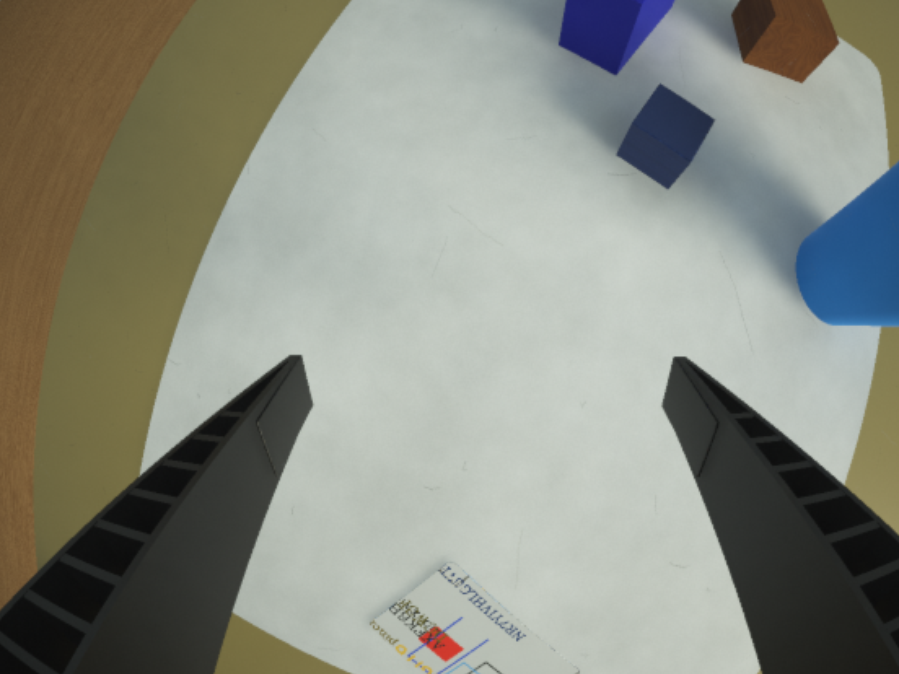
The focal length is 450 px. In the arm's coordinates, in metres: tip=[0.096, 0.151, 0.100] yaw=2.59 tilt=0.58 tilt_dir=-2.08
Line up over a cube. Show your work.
Cube: at (782, 26)
Spot straight below the gripper: (491, 383)
Error right in the picture ≈ 0.150 m
Error up in the picture ≈ 0.177 m
Picture right, in the arm's axes = (cos(yaw), sin(yaw)) = (cos(2.59), sin(2.59)) = (-0.852, 0.524)
Picture up, in the arm's axes = (-sin(yaw), cos(yaw)) = (-0.524, -0.852)
Move = error right × picture right + error up × picture up = 0.150 × (-0.852, 0.524) + 0.177 × (-0.524, -0.852) = (-0.221, -0.072) m
Goal = tip + move = (0.096, 0.151) + (-0.221, -0.072) = (-0.125, 0.079) m
Distance to move = √((-0.221)² + (-0.072)²) = 0.232 m
Lined up already (within 0.02 m)? 0.232 ≥ 0.02, so no
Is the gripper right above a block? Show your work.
Block: at (665, 135)
Spot straight below the gripper: (491, 383)
Error right in the picture ≈ 0.070 m
Error up in the picture ≈ 0.098 m
Picture right, in the arm's axes = (cos(yaw), sin(yaw)) = (cos(2.59), sin(2.59)) = (-0.852, 0.524)
Picture up, in the arm's axes = (-sin(yaw), cos(yaw)) = (-0.524, -0.852)
Move = error right × picture right + error up × picture up = 0.070 × (-0.852, 0.524) + 0.098 × (-0.524, -0.852) = (-0.111, -0.047) m
Goal = tip + move = (0.096, 0.151) + (-0.111, -0.047) = (-0.015, 0.104) m
Distance to move = √((-0.111)² + (-0.047)²) = 0.121 m
Lined up (within 0.02 m)? 0.121 ≥ 0.02, so no
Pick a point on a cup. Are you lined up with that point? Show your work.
Cup: at (888, 258)
Spot straight below the gripper: (491, 383)
Error right in the picture ≈ 0.141 m
Error up in the picture ≈ 0.041 m
Picture right, in the arm's axes = (cos(yaw), sin(yaw)) = (cos(2.59), sin(2.59)) = (-0.852, 0.524)
Picture up, in the arm's axes = (-sin(yaw), cos(yaw)) = (-0.524, -0.852)
Move = error right × picture right + error up × picture up = 0.141 × (-0.852, 0.524) + 0.041 × (-0.524, -0.852) = (-0.142, 0.039) m
Goal = tip + move = (0.096, 0.151) + (-0.142, 0.039) = (-0.046, 0.190) m
Distance to move = √((-0.142)² + 0.039²) = 0.147 m
Lined up (within 0.02 m)? 0.147 ≥ 0.02, so no
